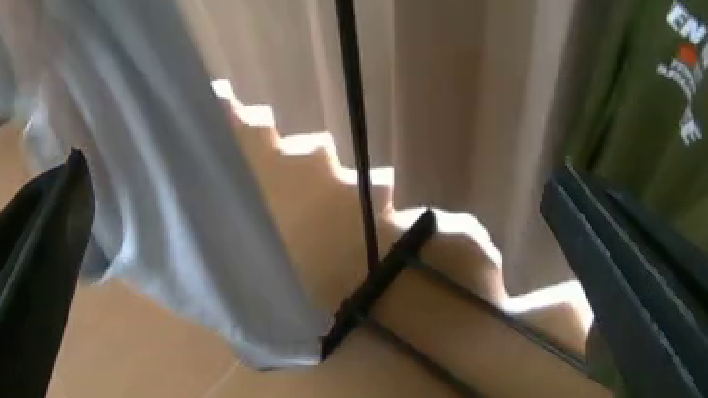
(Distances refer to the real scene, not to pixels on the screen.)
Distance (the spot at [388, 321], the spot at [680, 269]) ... 44in
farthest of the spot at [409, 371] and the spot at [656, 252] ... The spot at [409, 371]
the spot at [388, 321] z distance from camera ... 48in
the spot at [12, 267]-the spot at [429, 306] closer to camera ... The spot at [12, 267]
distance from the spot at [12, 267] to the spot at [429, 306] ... 45in
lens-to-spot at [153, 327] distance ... 49in
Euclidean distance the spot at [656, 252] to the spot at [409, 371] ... 42in
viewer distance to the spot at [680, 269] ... 5in
